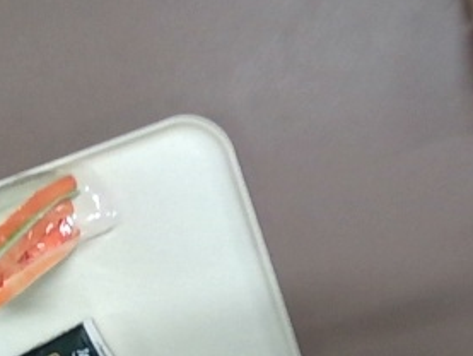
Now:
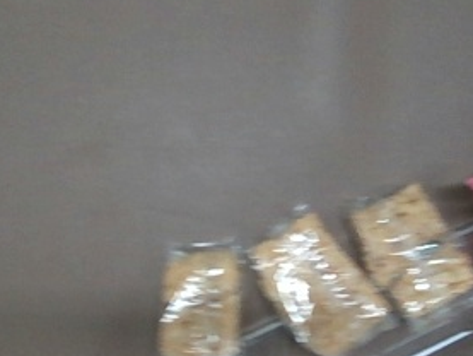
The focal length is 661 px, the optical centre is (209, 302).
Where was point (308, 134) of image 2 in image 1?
out of view
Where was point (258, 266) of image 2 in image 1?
out of view
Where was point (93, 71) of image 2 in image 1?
out of view
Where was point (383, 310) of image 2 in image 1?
out of view
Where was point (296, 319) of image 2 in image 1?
out of view
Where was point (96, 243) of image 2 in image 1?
out of view
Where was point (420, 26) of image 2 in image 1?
out of view
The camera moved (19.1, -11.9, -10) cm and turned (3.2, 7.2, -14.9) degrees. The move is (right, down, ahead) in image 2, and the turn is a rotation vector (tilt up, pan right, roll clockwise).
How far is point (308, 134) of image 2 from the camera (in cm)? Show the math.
In image 1: out of view, so can't triangulate
Estimated depth ≈ 53.8 cm
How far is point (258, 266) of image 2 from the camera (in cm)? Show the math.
In image 1: out of view, so can't triangulate
Estimated depth ≈ 53.0 cm
